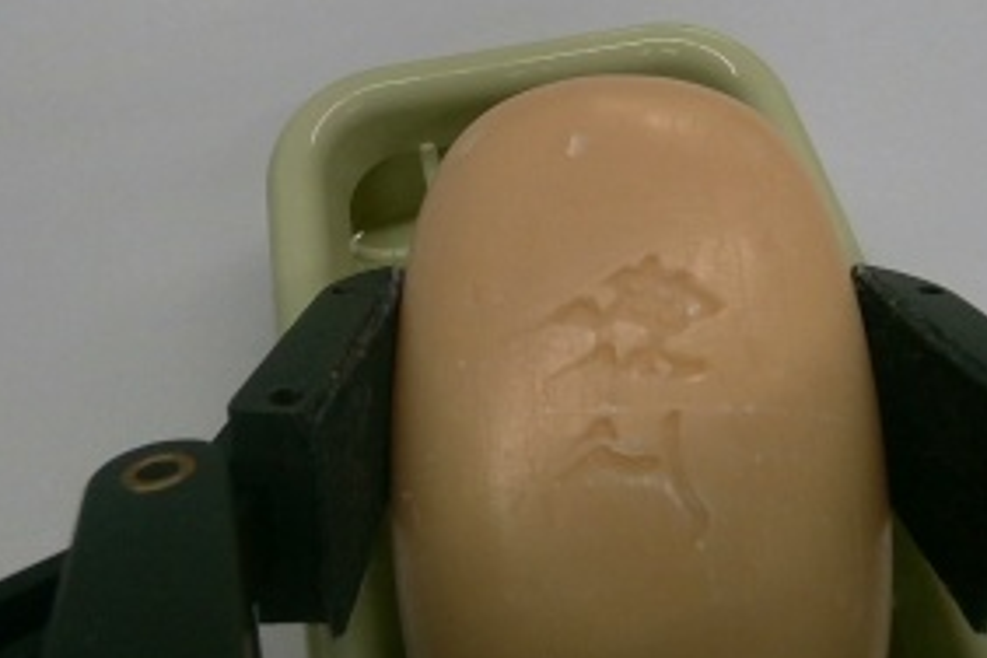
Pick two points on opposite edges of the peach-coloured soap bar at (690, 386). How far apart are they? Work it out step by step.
Physical size ≈ 5.0 cm
Edges: (400, 386), (869, 386)
Size in the image = 869 - 400 = 469 px
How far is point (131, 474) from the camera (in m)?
0.07
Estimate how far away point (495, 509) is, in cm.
7.1
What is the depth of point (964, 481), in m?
0.07
